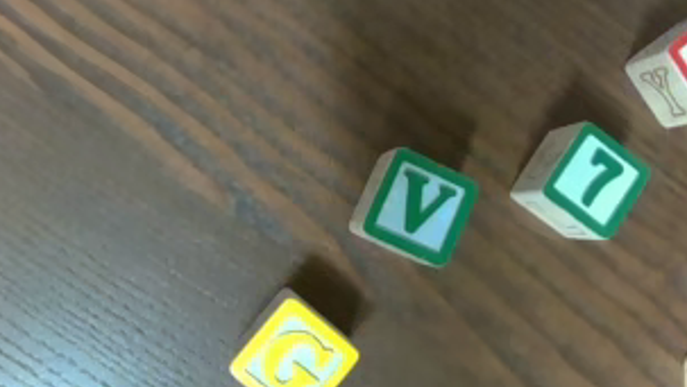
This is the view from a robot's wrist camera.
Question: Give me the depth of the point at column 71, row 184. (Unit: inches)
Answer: Close to 9.9 in.

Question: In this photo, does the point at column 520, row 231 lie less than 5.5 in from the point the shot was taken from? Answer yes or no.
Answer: No.

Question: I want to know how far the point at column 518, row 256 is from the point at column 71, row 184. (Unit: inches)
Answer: Roughly 6.3 in in a straight line.

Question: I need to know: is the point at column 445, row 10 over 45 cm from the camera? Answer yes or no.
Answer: No.

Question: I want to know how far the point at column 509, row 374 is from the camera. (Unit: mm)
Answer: Its depth is about 268 mm.

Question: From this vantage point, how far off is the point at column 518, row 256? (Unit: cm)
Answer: Roughly 26.9 cm from the viewpoint.

